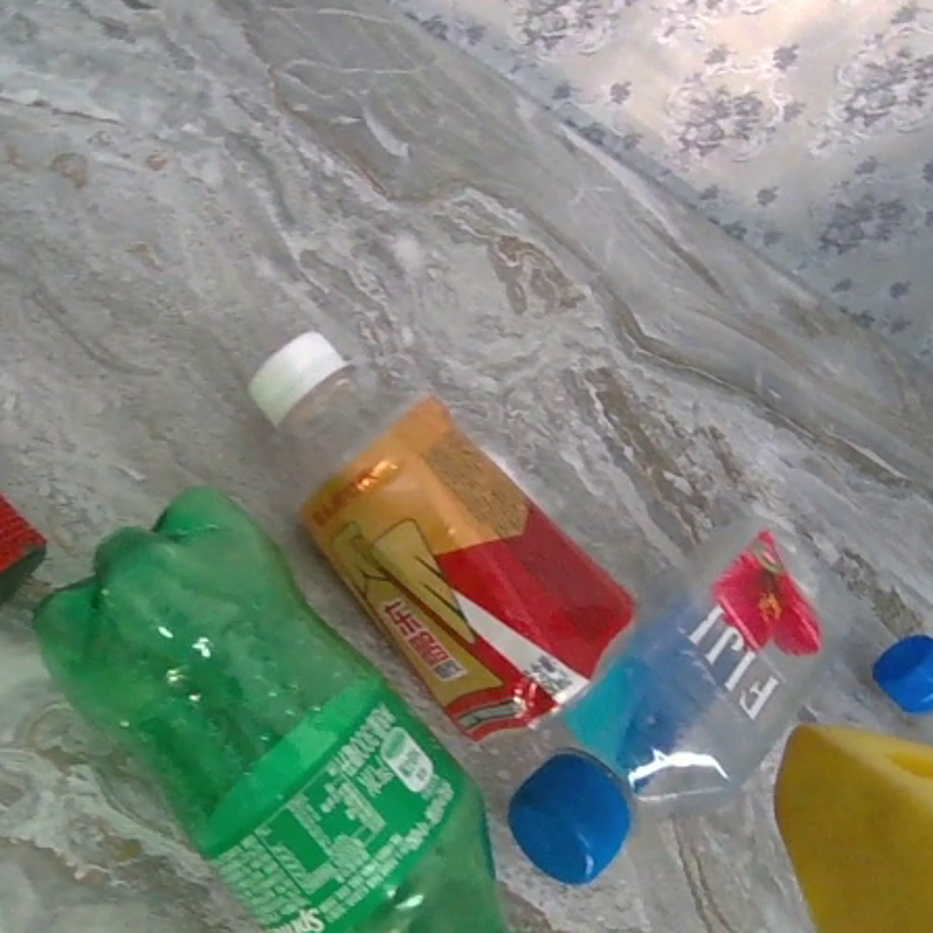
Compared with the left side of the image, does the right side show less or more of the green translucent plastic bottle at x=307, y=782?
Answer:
Less.
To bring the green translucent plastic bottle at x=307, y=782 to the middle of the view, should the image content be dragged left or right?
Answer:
Right.
